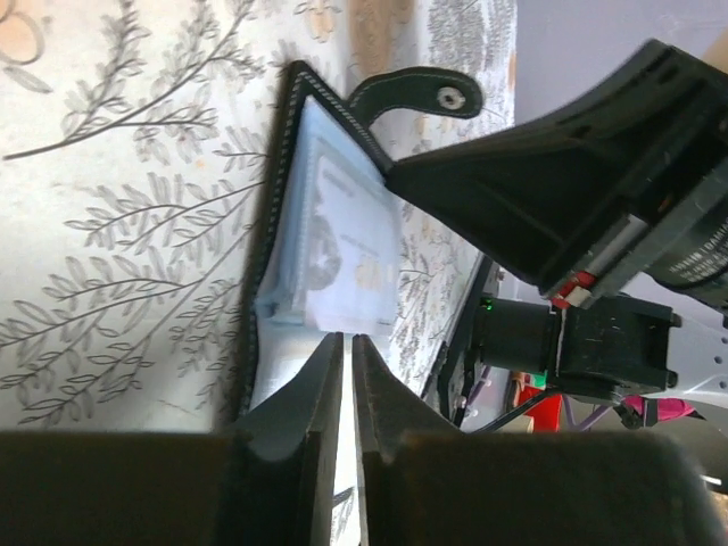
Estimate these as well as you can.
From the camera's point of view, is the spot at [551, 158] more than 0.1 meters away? yes
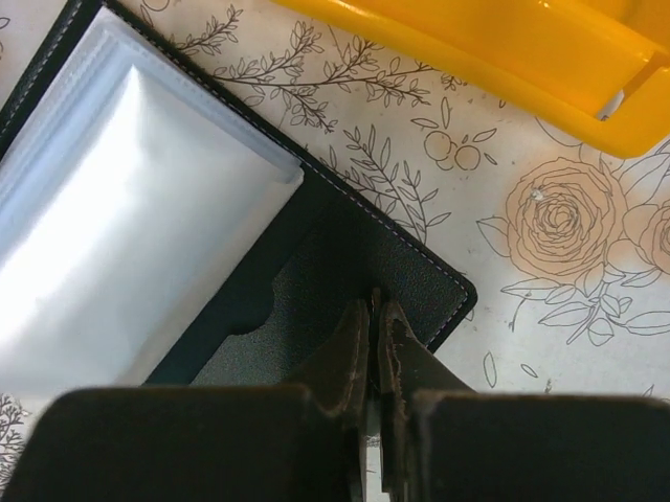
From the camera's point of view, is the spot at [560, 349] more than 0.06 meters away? yes
